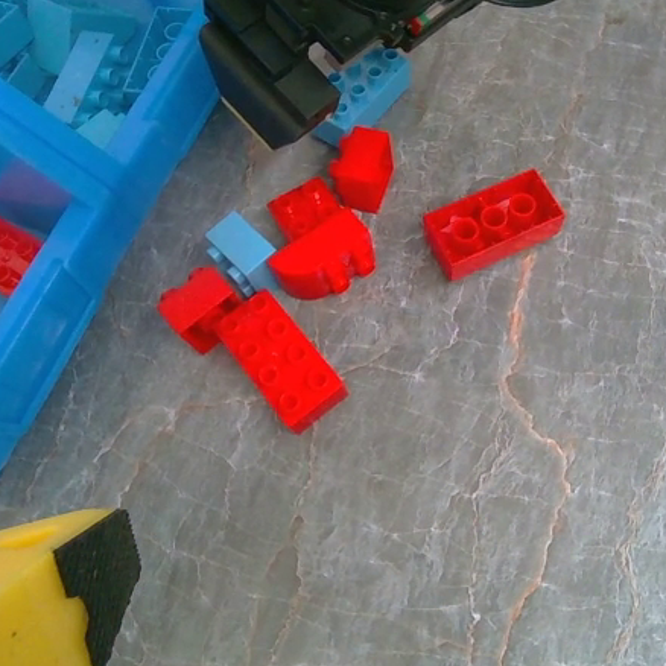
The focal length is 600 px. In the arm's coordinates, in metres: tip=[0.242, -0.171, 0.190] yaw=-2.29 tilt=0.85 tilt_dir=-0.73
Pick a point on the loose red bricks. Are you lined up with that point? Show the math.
Loose red bricks: pixel (301, 277)
Where the gripper would land if lowered straight down: (426, 559)
Error right in the image ≈ -0.058 m
Error up in the image ≈ 0.124 m
Image right, in the arm's axes = (cos(yaw), sin(yaw)) = (cos(-2.29), sin(-2.29)) = (-0.659, -0.752)
Image up, in the arm's axes = (-sin(yaw), cos(yaw)) = (0.752, -0.659)
Move = error right · image right + error up · image up = -0.058 · (-0.659, -0.752) + 0.124 · (0.752, -0.659) = (0.131, -0.038) m
New position = tip + move = (0.242, -0.171) + (0.131, -0.038) = (0.373, -0.209) m
Length of the move = √(0.131² + (-0.038)²) = 0.136 m
Lined up (within 0.02 m)? 0.136 ≥ 0.02, so no
